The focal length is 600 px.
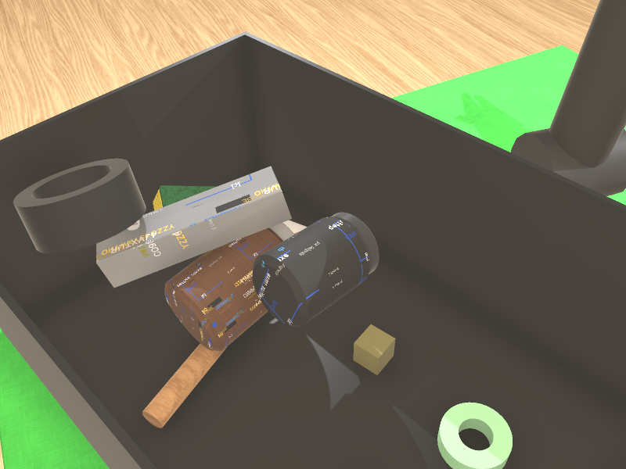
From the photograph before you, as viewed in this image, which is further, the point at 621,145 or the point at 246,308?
the point at 621,145

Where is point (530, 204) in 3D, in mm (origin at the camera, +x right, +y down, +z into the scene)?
(199, -28, 547)

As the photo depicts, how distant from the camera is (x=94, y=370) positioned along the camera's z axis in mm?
642

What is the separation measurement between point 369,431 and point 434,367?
10.2 cm

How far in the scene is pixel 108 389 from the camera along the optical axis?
62.4cm

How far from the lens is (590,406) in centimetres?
59.4

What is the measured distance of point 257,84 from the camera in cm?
76.3

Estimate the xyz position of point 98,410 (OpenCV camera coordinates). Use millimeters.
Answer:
(-131, 108, 364)

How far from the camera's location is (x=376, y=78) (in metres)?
2.339

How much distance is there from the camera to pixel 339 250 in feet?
1.819

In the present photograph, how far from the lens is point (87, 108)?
24.51 inches

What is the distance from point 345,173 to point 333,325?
0.186 metres

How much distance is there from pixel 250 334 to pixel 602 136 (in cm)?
44.0

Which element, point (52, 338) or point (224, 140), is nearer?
point (52, 338)

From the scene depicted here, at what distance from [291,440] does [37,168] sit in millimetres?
377

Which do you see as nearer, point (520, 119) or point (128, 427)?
point (128, 427)

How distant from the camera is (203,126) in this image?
0.750 metres
